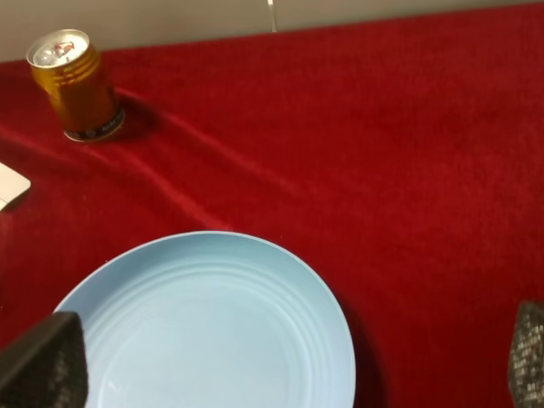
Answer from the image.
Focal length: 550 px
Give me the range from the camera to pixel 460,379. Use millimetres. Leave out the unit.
368
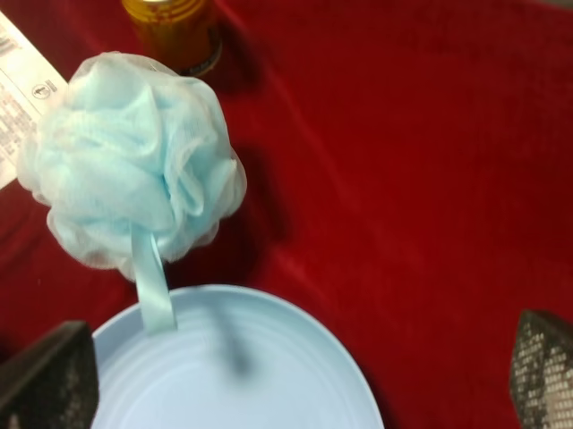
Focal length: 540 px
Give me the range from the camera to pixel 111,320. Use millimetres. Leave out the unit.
356
